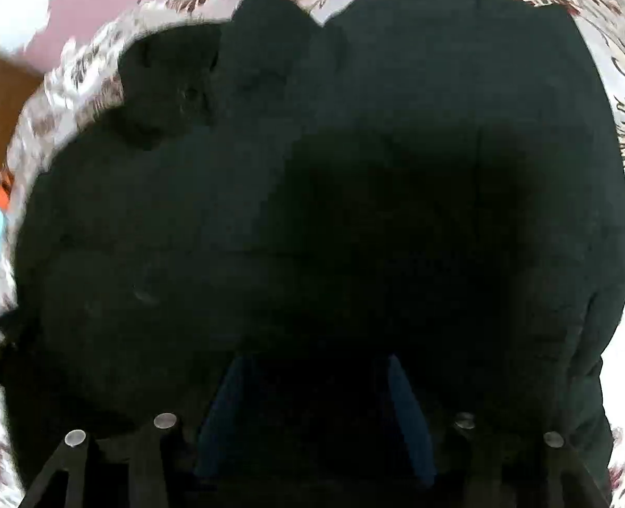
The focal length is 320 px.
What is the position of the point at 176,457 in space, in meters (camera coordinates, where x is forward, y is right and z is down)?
(0.062, -0.034, 0.050)

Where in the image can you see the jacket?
(361, 186)

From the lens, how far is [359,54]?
0.14 m

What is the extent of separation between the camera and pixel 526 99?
0.10 meters

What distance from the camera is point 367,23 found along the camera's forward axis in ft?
0.46

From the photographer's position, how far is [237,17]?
180 mm

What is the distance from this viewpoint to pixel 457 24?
0.11 meters

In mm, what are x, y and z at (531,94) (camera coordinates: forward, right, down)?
(96, 88, -67)

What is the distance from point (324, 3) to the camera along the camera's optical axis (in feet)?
0.81

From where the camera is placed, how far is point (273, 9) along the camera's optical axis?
0.17m

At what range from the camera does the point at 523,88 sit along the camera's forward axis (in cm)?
9.8
